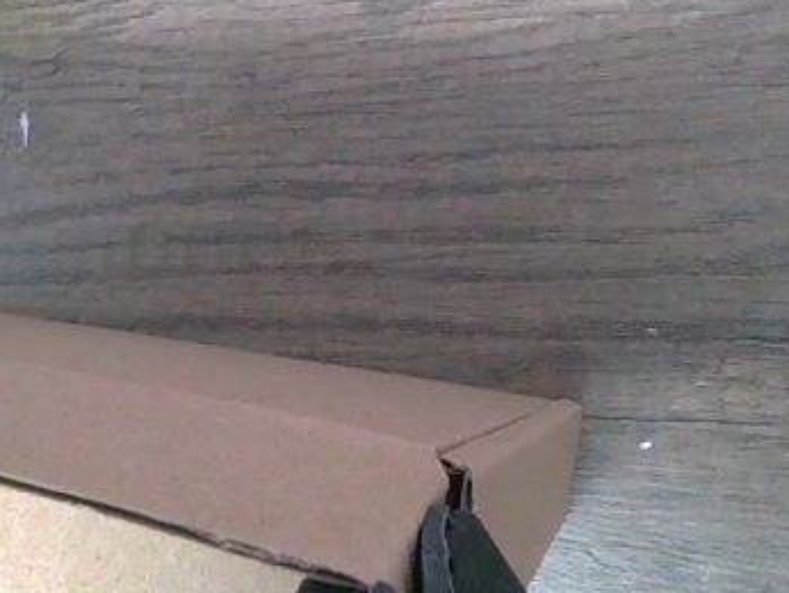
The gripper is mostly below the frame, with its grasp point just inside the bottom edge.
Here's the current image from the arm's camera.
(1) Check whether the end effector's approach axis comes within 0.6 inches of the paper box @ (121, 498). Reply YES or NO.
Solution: NO.
